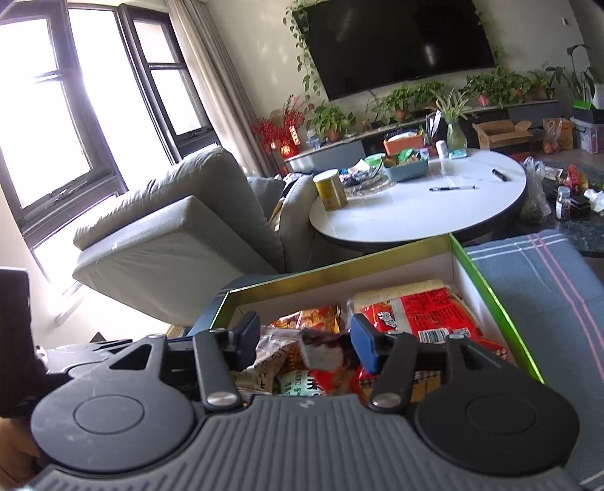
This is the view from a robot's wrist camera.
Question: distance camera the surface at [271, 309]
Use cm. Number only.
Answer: 34

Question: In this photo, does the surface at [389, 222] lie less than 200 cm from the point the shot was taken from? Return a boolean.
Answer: True

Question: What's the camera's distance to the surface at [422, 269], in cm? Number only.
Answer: 30

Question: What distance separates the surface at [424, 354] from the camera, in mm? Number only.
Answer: 84

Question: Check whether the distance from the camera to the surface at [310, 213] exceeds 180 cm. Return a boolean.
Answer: False

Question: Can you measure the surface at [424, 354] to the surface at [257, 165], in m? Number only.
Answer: 2.33

